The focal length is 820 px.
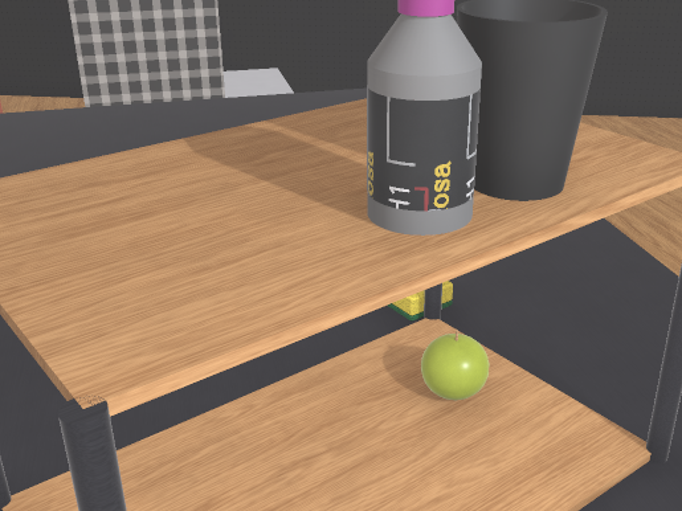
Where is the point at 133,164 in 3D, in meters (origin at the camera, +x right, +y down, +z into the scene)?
(-0.144, -0.063, 0.572)

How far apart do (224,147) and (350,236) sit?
18.0cm

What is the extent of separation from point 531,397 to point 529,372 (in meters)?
0.040

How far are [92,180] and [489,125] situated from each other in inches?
10.27

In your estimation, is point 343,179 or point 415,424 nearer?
point 343,179

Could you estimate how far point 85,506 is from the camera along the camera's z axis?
0.334m

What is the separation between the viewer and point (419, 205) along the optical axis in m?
0.455

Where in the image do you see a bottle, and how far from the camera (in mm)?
[423,117], 432 mm

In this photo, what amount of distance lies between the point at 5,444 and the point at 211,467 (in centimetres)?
18.8

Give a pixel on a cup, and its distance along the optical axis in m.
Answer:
(530,89), 0.466 m

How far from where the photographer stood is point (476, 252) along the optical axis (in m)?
0.442

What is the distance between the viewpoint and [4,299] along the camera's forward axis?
1.324 feet

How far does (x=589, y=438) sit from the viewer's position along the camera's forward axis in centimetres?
68.9

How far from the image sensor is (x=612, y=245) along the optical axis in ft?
3.420

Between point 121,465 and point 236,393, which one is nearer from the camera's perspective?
point 121,465

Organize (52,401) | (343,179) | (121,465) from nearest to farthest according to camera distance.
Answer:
(343,179) → (121,465) → (52,401)

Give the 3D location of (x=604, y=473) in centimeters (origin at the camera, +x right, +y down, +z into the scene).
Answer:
(21.2, 17.5, 65.0)

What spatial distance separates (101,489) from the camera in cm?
33.1

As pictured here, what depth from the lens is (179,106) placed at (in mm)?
1631
